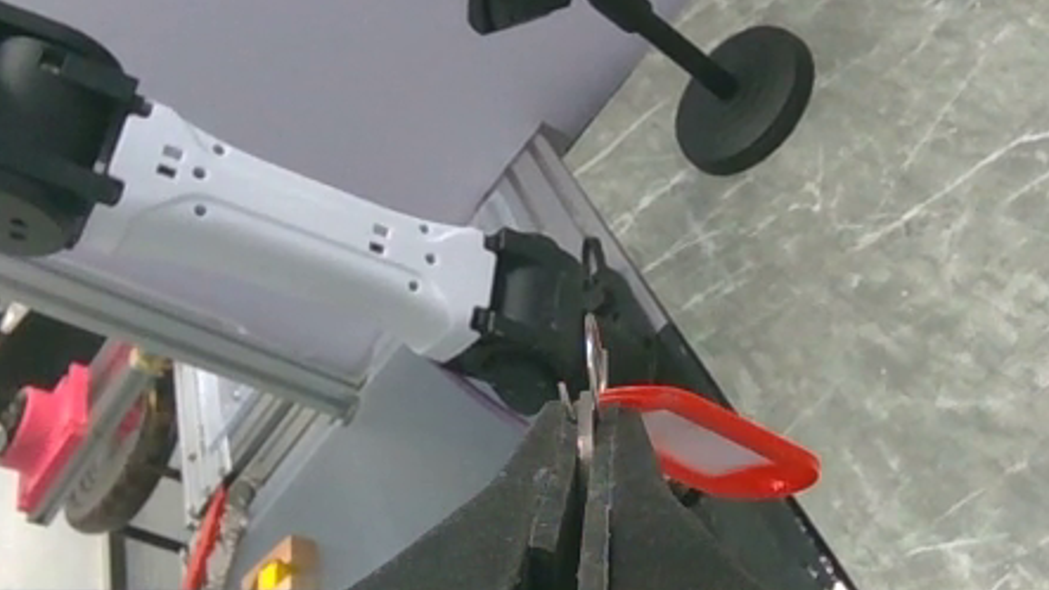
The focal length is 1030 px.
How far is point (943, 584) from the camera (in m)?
0.476
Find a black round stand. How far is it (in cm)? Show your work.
Location: (735, 126)
Edge pixels: (699, 169), (792, 34)
Apparent span = √((792 - 699)² + (169 - 34)²) = 164 px
Physical span ≈ 10.8 cm
Depth = focal length × physical span / apparent span = 1030 × 10.8 / 164 = 67.8 cm
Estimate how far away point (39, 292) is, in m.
0.750
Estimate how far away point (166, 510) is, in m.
1.773
